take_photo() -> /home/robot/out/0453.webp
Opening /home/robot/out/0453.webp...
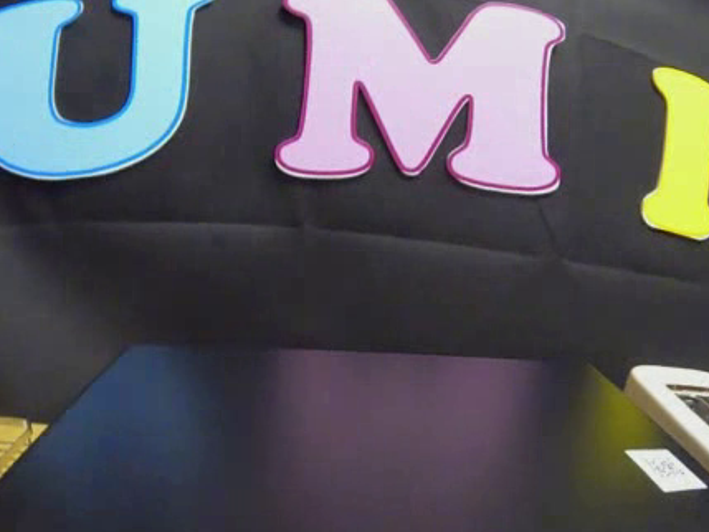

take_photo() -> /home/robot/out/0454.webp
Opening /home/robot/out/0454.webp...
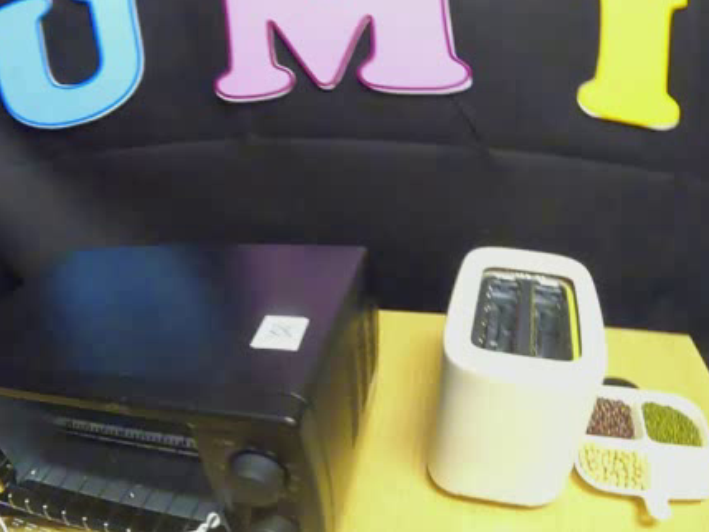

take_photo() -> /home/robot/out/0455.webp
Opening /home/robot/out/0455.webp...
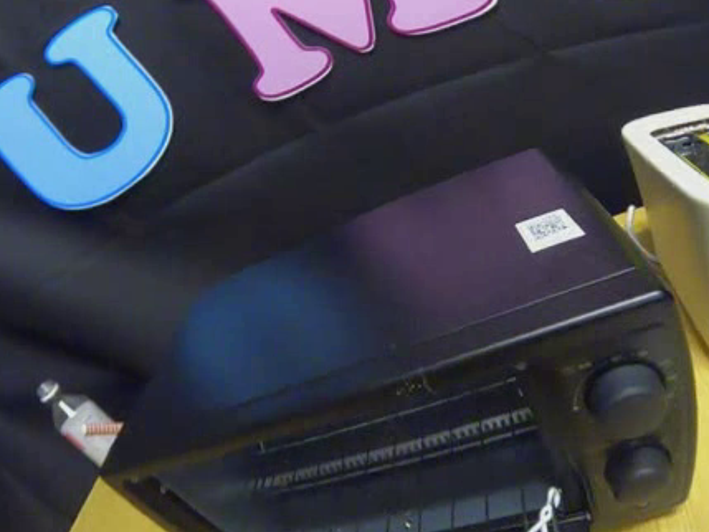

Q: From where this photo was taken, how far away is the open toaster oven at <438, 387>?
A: About 21.8 cm
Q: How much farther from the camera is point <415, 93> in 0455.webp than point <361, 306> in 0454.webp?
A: 24.9 cm
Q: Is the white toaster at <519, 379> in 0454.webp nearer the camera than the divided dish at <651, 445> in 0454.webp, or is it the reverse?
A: The white toaster
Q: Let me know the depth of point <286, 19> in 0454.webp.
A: About 67.7 cm
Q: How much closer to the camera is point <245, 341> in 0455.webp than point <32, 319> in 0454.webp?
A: 5.1 cm
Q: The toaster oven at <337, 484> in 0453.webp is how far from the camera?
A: About 17.9 cm
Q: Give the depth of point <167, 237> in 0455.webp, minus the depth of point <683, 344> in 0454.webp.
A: 21.8 cm
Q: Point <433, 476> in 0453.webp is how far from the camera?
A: About 18.8 cm
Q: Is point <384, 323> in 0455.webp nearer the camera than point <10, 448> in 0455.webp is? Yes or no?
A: Yes
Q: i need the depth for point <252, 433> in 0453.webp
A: About 21.5 cm
